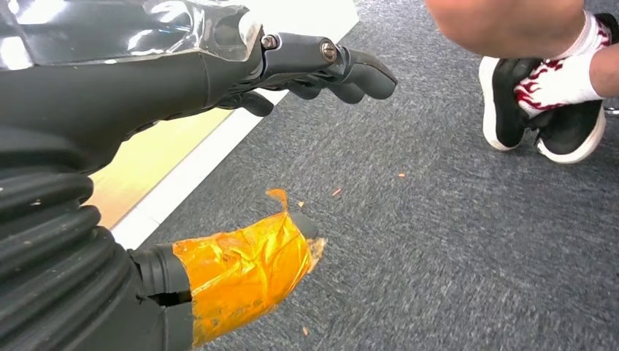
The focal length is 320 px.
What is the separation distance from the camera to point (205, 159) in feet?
3.587

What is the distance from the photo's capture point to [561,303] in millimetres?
525

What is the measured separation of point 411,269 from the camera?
2.151 feet

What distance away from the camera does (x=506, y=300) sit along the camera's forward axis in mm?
558

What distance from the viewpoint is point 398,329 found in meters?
0.595

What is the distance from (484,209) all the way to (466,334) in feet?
0.852

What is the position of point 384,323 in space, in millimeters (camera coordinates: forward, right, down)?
(611, 143, 283)

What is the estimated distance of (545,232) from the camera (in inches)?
23.53

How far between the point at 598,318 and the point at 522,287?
10.3 centimetres

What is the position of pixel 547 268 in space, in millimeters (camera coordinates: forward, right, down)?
(563, 429, 162)

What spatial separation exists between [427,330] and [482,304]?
110 mm

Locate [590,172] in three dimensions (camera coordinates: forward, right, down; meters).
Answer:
(0.627, 0.564, -0.013)

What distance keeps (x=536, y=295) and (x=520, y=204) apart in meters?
0.186

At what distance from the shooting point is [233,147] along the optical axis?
1.131m

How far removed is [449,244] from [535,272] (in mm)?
153

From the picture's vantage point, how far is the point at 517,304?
0.547m

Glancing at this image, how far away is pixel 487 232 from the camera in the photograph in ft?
2.099
